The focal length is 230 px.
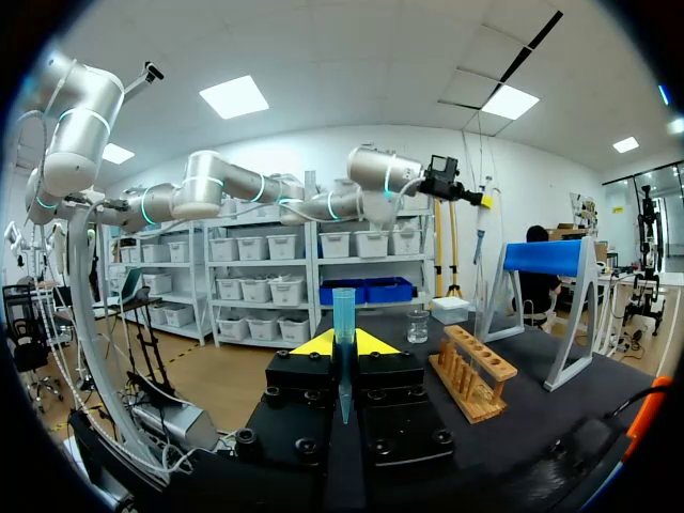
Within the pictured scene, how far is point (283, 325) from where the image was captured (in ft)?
6.898

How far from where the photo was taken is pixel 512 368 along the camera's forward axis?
0.749ft

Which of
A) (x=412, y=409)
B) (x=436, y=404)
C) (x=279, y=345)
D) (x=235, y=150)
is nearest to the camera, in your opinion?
(x=412, y=409)

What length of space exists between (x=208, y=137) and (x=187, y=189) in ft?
9.202

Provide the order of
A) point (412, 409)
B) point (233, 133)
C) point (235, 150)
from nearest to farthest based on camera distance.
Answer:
point (412, 409)
point (233, 133)
point (235, 150)

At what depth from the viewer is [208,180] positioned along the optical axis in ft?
1.599

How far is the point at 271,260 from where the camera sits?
6.879ft

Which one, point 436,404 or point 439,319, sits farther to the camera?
point 439,319

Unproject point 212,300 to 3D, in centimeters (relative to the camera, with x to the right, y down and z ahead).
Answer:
(-146.5, 55.8, 210.2)

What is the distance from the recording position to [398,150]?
2.579m

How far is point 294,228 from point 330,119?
4.629ft

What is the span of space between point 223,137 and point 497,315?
3.406 m

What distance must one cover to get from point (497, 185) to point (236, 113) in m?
3.450

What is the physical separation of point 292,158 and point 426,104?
5.781 ft

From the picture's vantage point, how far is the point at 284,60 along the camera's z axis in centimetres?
135.0

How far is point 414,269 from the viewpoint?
8.378 feet

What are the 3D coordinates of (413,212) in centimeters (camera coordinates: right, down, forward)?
(62.1, -35.0, 202.6)

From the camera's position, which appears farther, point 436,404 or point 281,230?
point 281,230

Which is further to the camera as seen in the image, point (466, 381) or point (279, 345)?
point (279, 345)

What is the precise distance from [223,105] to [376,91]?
5.317 feet

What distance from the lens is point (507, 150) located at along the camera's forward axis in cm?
254.7

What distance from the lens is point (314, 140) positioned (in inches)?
102.95

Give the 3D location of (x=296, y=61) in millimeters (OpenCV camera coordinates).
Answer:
(-425, -1601, 1387)
